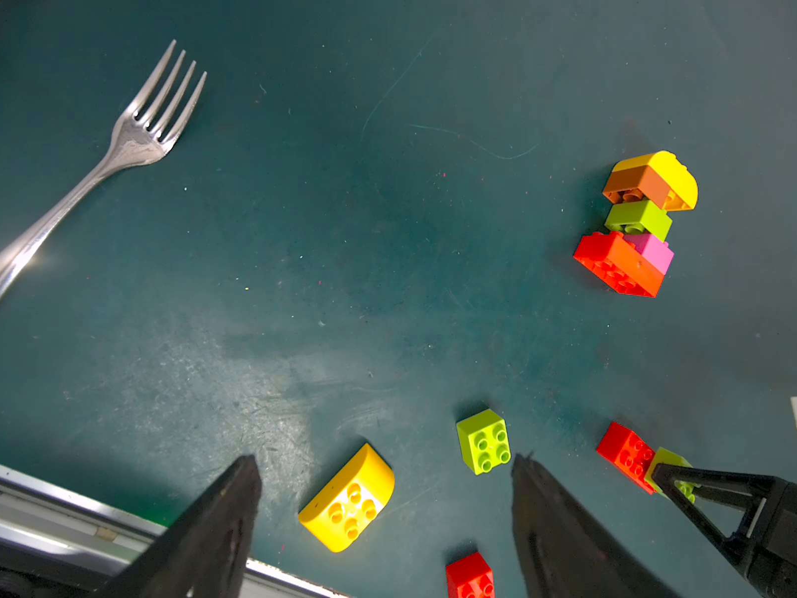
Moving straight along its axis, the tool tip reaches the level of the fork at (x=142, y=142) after 5.3 in.
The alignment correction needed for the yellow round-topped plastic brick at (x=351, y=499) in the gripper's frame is 0.9 in to the left and 4.8 in down.
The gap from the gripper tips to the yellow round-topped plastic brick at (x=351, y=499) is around 5.7 in.
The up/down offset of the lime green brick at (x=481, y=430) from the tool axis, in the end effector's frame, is 4.3 in down.
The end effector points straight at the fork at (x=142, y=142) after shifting 5.3 in to the left and 2.9 in up.
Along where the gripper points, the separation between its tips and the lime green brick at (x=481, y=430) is 4.4 in.
